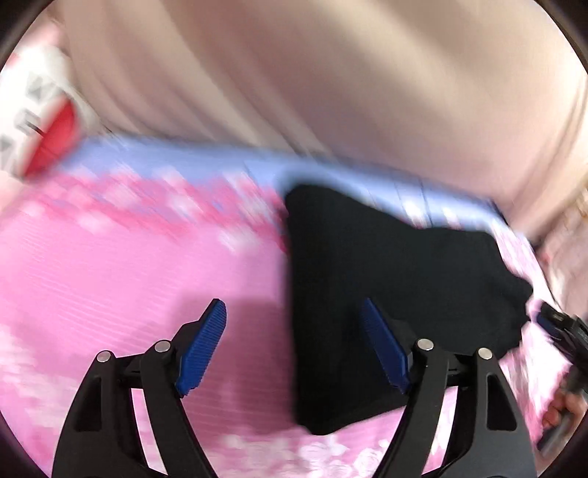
- viewer distance to the pink bedsheet at pixel [128, 276]: 183 millimetres
- farther item, the spot at [365, 211] vs the black pants at pixel [386, 287]: The spot at [365, 211]
- the spot at [386, 357] distance from lens: 78 millimetres
- line length the pink bedsheet at pixel [128, 276] to the spot at [328, 134]: 327 millimetres
- nearest to cam (the spot at [104, 237]|the spot at [144, 309]): The spot at [144, 309]
- lens-to-spot at [379, 217] distance: 255 millimetres
- the spot at [328, 134] depth estimate: 319 millimetres
